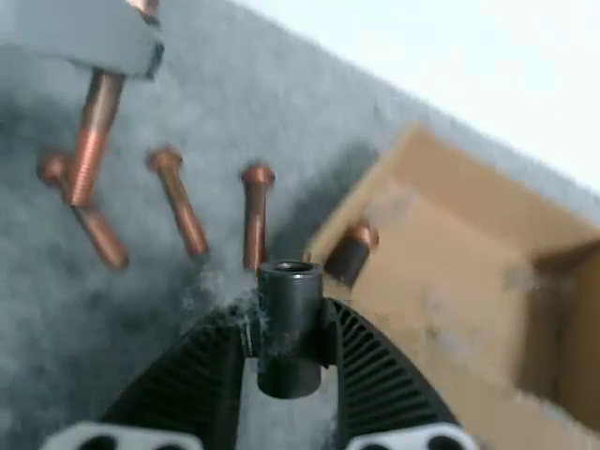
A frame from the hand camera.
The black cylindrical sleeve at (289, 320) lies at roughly 109 mm from the camera.
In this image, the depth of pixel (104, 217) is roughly 219 mm.
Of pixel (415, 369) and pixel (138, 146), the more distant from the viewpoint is pixel (138, 146).
